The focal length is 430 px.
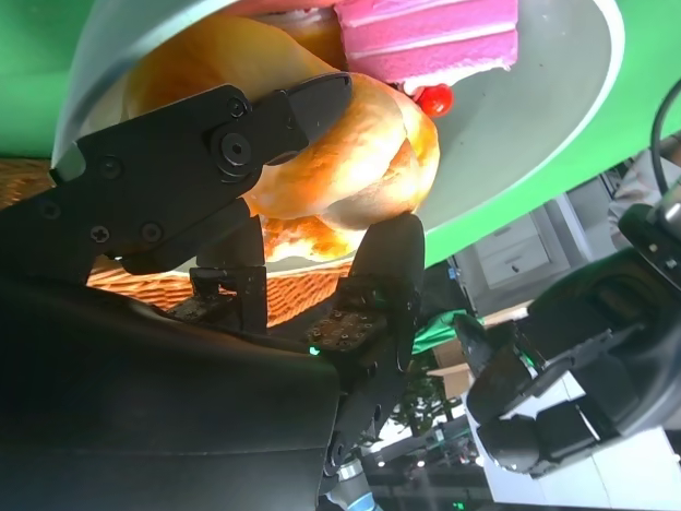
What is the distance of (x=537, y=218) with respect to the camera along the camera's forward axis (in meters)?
1.996

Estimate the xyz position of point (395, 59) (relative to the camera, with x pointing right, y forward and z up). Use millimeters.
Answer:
(21, 157, 73)

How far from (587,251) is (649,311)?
196.2cm

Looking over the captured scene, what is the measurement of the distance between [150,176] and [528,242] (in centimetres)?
218.0

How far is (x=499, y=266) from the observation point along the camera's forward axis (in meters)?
2.141

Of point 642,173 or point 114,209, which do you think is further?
point 642,173

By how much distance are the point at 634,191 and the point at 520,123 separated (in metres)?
0.807

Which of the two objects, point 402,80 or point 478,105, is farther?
point 478,105

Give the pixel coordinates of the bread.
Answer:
(341, 157)

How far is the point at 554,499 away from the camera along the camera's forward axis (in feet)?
7.750

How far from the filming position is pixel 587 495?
222.6cm

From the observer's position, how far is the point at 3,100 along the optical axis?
7.62 inches

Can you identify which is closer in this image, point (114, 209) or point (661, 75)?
point (114, 209)

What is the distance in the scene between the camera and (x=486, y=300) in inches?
86.79

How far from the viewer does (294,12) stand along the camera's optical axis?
15.2 cm

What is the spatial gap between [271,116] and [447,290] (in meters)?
1.213

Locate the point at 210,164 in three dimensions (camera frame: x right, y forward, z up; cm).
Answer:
(-2.3, 7.6, 1.6)

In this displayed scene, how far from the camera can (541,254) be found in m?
1.996
